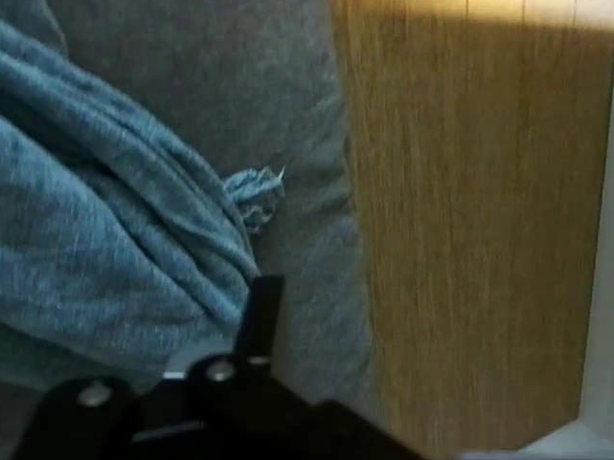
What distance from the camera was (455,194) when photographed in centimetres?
143.6

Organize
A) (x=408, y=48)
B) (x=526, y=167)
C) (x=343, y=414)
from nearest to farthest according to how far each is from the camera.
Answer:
(x=343, y=414)
(x=408, y=48)
(x=526, y=167)

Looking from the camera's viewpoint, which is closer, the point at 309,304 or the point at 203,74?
the point at 203,74

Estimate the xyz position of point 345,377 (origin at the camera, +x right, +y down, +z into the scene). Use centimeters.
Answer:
(4.4, 16.9, 80.4)

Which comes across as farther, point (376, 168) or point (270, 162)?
point (376, 168)

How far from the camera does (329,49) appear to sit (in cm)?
68.6

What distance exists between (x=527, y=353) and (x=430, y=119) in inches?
28.51

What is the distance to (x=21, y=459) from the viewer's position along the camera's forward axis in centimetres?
9.7

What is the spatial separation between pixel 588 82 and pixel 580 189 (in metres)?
0.252

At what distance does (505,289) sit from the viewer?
5.265 feet

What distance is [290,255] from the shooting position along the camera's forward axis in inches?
27.51

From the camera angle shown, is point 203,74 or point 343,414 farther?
point 203,74

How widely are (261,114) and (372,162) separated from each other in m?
0.709

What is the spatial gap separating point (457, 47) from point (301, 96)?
74.6 centimetres

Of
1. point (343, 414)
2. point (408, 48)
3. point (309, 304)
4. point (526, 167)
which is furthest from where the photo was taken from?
point (526, 167)

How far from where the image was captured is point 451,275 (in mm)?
1511

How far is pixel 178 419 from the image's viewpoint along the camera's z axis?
113 mm

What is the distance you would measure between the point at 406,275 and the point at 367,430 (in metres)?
1.377

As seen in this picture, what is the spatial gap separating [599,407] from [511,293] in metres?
0.404

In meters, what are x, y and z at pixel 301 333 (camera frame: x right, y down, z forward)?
(-0.005, 0.110, 0.745)

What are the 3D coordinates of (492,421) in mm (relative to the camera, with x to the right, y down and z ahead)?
(474, 488, 1768)

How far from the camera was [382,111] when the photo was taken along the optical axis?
1279mm

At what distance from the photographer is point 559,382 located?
1838mm
